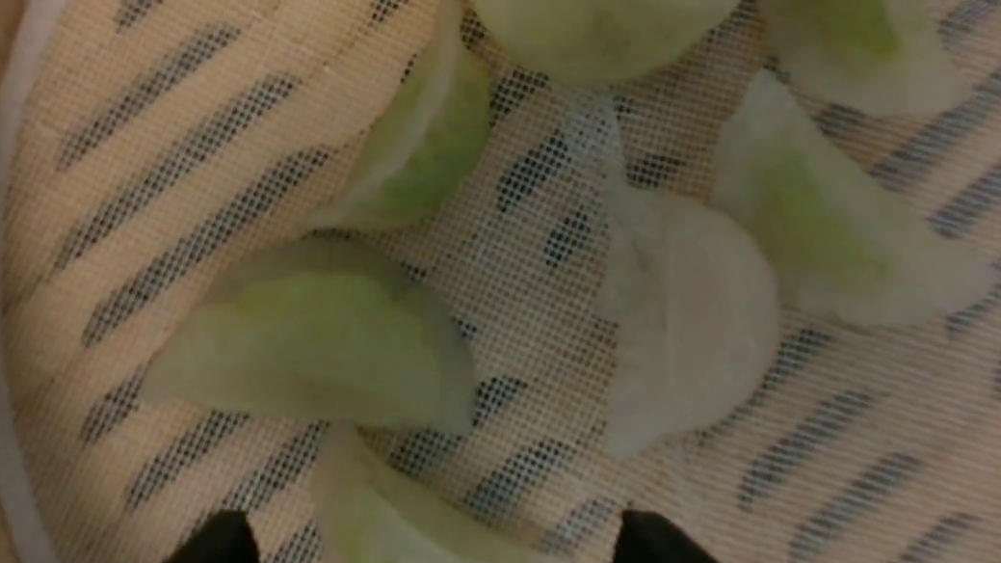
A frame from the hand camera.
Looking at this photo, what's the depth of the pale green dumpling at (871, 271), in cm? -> 14.1
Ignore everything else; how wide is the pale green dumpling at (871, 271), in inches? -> 0.9
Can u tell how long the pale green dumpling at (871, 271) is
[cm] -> 4.7
